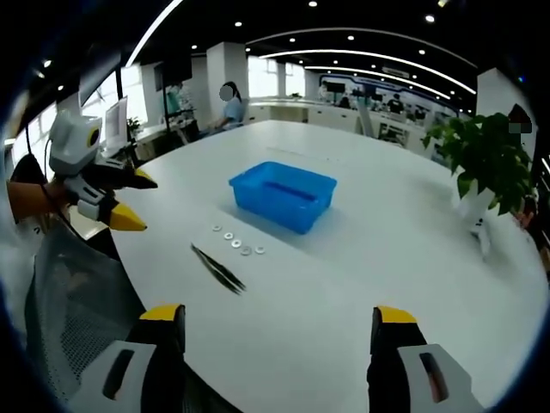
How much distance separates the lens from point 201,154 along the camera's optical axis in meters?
0.63

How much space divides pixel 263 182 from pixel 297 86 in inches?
234.76

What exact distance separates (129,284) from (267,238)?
245mm

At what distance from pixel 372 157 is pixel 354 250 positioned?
506 mm

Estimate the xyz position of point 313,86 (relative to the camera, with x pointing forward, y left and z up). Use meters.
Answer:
(4.588, -1.137, 4.234)

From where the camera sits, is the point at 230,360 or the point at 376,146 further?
the point at 376,146

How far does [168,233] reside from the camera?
0.962 ft

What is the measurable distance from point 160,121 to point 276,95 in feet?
11.29

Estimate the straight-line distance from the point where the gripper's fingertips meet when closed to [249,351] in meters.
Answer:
0.09

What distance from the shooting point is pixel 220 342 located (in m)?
0.16

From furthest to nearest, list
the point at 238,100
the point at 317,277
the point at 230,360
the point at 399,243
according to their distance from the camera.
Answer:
the point at 238,100 → the point at 399,243 → the point at 317,277 → the point at 230,360

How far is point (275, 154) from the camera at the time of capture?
0.58 m

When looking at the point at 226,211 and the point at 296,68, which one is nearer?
the point at 226,211

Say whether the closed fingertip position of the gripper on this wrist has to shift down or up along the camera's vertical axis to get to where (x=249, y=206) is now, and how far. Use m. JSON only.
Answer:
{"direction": "up", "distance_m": 0.084}

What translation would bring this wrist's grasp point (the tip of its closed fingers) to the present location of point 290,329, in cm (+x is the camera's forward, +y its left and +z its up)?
(5.0, -1.1, -6.0)

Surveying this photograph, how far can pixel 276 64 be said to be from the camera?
13.179ft

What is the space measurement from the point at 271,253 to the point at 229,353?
0.15 metres

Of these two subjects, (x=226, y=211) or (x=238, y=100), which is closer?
(x=226, y=211)

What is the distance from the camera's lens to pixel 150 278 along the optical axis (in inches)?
8.54

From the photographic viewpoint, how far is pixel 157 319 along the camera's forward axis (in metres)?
0.08

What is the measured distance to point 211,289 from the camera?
8.40 inches

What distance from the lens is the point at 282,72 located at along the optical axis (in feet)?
13.94

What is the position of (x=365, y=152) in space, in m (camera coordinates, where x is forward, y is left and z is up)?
(0.630, -0.351, 0.265)

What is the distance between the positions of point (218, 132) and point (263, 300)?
2277 millimetres

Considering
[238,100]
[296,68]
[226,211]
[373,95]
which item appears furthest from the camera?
[296,68]

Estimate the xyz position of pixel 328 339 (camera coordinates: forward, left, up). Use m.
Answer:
(0.162, -0.056, -0.132)

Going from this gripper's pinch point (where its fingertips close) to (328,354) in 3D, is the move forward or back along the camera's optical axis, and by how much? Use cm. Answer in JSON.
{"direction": "forward", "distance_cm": 2.3}
